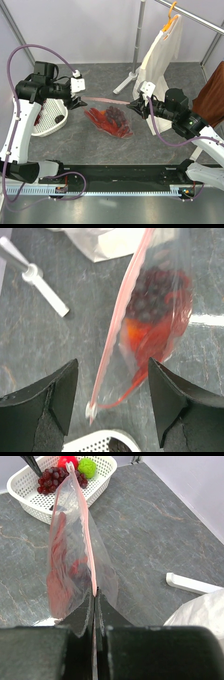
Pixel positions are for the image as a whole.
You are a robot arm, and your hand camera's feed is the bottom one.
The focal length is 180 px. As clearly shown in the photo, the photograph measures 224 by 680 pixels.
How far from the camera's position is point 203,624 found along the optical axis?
195 millimetres

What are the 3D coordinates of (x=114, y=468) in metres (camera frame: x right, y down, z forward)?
(0.007, -0.337, 0.616)

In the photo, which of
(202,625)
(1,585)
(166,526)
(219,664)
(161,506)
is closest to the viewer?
(219,664)

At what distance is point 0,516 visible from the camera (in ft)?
1.811

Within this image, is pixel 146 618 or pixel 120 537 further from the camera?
pixel 120 537

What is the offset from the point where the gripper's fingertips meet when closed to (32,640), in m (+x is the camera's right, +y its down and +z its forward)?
(-0.001, -0.008, -0.117)

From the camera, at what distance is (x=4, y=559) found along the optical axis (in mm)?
479

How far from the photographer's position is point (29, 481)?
22.94 inches

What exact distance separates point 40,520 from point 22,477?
15.0 centimetres

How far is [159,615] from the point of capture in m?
0.473

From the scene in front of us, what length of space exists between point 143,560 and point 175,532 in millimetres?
173

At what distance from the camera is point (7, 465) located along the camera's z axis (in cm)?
61.5

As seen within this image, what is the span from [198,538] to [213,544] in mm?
51

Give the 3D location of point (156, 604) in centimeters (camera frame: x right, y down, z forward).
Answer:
(11.5, 9.6, 48.6)

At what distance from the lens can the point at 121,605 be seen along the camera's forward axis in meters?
0.470

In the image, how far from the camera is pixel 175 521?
25.73 inches

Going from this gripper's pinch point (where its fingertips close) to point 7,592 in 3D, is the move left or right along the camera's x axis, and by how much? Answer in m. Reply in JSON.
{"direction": "left", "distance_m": 0.250}

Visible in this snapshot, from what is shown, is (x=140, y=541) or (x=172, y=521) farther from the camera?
(x=172, y=521)

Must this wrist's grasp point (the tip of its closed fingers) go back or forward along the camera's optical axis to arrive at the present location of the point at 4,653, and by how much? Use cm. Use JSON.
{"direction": "back", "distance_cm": 11.9}

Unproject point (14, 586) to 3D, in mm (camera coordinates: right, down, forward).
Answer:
(-249, 48, 447)

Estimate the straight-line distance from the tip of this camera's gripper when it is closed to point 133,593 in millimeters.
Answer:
353

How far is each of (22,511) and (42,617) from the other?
1.184 feet

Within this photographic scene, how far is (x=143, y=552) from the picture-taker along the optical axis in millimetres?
564

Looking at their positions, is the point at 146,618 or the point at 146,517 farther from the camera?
the point at 146,517

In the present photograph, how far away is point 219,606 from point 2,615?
43.2 centimetres

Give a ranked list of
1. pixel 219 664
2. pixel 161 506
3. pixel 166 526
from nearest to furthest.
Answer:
pixel 219 664 → pixel 166 526 → pixel 161 506

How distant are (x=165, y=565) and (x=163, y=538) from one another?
4.12 inches
